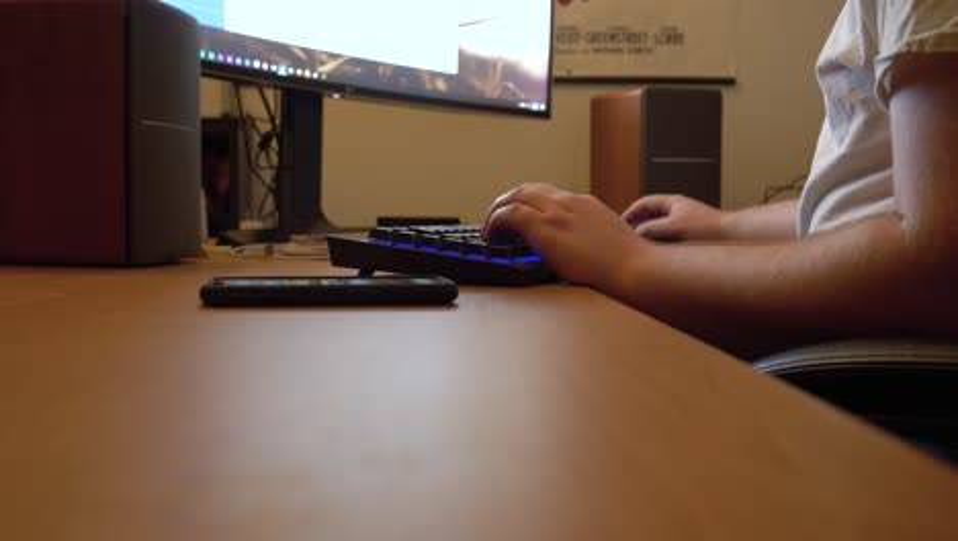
Operator: Which is farther away in this picture, the monitor stand or the black keyboard located at (441,255)? Return JSON.
Robot: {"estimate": "monitor stand"}
